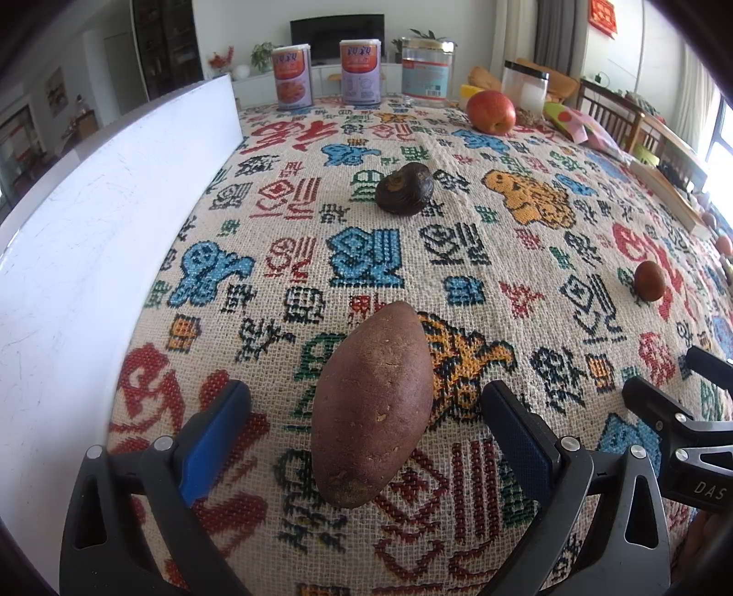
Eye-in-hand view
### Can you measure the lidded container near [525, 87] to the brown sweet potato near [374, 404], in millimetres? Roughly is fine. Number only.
541

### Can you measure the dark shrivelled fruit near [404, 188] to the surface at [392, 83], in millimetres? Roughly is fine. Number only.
2708

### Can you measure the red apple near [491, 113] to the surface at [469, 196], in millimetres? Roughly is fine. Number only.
189

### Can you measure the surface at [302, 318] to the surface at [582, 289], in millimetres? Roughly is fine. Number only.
175

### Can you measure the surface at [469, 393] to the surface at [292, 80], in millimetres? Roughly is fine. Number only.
487

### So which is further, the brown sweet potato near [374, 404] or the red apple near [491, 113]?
red apple

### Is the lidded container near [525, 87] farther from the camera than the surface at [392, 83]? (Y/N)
N

